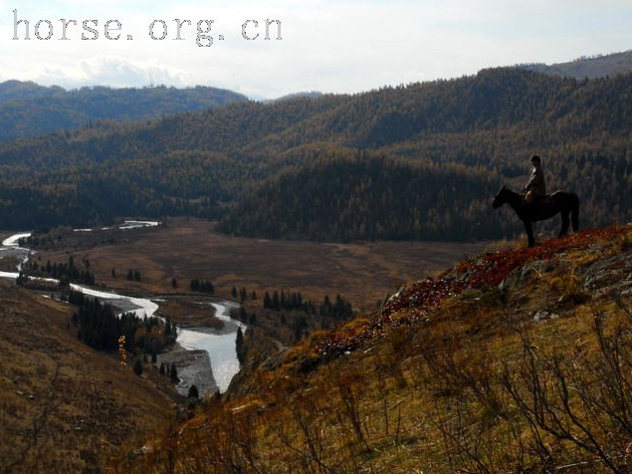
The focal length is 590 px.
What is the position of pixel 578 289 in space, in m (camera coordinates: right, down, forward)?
(7.12, 1.42, 15.88)

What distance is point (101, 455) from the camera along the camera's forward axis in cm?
3394

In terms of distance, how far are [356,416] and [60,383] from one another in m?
43.1

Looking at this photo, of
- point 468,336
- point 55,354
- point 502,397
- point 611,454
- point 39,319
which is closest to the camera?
point 611,454

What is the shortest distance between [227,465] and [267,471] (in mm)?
2279

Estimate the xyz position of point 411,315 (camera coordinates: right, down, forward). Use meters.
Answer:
(3.46, 2.83, 21.21)

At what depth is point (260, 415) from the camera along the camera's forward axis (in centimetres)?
1704

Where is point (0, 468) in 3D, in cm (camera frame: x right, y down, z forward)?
(-1688, 1239, 3128)

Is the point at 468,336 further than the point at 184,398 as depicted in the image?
No

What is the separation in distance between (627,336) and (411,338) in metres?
8.91

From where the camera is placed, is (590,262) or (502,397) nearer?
(502,397)

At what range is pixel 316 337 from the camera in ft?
78.7

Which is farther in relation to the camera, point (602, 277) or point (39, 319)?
point (39, 319)

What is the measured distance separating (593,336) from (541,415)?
5726mm

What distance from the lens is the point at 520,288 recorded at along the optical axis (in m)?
19.0

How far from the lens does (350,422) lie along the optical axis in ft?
39.2

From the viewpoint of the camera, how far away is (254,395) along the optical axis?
20.1 meters

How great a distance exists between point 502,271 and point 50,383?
39.0 meters

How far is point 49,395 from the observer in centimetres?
4389

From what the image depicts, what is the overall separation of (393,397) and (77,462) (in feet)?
90.4

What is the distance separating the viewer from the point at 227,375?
74408 millimetres

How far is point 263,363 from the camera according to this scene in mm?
24603

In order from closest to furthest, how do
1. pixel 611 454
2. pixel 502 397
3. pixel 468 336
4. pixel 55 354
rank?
pixel 611 454
pixel 502 397
pixel 468 336
pixel 55 354
